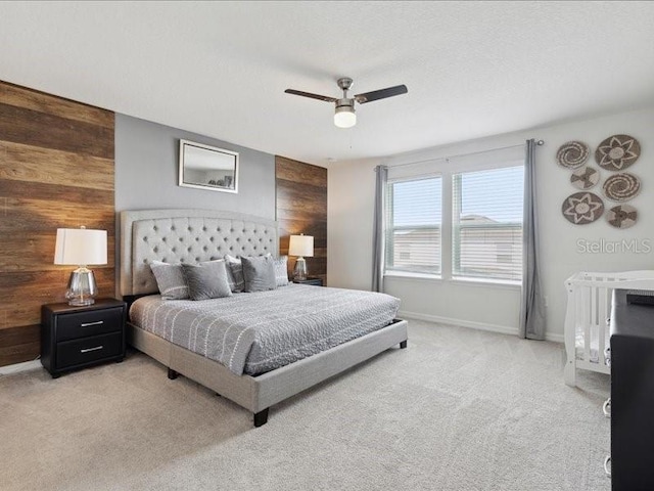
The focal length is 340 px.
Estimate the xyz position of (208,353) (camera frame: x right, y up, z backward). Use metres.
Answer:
(-0.86, -0.78, -2.47)

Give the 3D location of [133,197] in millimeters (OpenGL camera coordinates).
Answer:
(-2124, 521, -3723)

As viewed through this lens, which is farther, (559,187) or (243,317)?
(559,187)

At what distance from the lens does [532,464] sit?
1806 mm

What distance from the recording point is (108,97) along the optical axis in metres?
3.21

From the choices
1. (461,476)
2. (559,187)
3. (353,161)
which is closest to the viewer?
(461,476)

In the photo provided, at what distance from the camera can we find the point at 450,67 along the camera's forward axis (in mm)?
2633

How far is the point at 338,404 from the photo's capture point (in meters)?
2.45

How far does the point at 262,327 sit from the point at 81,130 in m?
2.80

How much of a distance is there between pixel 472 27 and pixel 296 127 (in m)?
2.26

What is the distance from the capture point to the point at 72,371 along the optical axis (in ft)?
9.81

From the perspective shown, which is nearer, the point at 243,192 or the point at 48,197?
the point at 48,197

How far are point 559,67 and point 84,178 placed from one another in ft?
14.1

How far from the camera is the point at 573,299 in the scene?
281cm

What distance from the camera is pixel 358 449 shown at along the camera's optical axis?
1.93 m

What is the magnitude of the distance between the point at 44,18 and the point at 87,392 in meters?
2.58

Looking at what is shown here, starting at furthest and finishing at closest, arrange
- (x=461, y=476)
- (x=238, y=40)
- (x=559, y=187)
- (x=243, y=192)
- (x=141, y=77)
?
(x=243, y=192)
(x=559, y=187)
(x=141, y=77)
(x=238, y=40)
(x=461, y=476)

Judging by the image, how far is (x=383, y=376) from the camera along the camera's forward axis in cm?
294

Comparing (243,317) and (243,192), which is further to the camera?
(243,192)

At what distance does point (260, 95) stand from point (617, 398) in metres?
3.20

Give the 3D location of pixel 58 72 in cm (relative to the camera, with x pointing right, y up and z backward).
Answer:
(-216, 139, -273)

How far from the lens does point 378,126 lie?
3.97 meters

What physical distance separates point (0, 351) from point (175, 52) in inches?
115
